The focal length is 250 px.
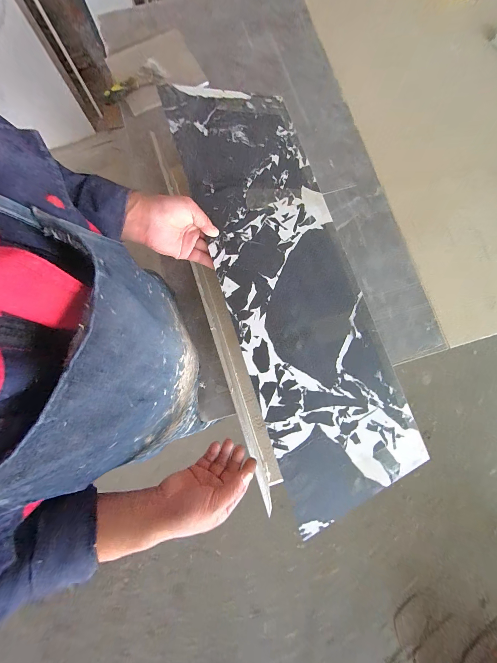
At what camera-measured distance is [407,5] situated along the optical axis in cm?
77.7

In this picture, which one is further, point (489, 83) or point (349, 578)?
point (349, 578)

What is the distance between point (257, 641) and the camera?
3.893ft

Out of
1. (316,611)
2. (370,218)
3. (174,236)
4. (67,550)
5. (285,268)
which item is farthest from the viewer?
(316,611)

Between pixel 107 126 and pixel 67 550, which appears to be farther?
pixel 107 126

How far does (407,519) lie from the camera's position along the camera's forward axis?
3.904ft

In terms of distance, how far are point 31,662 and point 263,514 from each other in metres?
1.36

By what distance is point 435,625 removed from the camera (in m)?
1.11

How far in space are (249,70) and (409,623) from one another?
7.529 ft

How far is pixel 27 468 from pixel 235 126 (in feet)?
2.00

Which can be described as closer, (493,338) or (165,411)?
(165,411)

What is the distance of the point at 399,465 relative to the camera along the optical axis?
0.41 meters

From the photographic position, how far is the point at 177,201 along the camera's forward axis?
14.22 inches

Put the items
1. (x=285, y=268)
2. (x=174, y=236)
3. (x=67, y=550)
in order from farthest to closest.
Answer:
1. (x=285, y=268)
2. (x=174, y=236)
3. (x=67, y=550)

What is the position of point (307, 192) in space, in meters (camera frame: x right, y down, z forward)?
(0.122, -0.284, 0.509)

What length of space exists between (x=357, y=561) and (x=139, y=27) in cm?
223.3

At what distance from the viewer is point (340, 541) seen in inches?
46.43

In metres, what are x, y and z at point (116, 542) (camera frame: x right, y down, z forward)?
(-0.152, 0.244, 0.286)

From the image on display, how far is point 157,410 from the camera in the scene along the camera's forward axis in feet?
1.02

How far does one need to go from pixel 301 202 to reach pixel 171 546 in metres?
1.66

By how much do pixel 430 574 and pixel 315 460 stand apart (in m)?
1.38

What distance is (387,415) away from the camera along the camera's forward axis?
16.85 inches

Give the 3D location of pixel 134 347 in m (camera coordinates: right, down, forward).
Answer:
(-0.106, 0.015, 0.234)
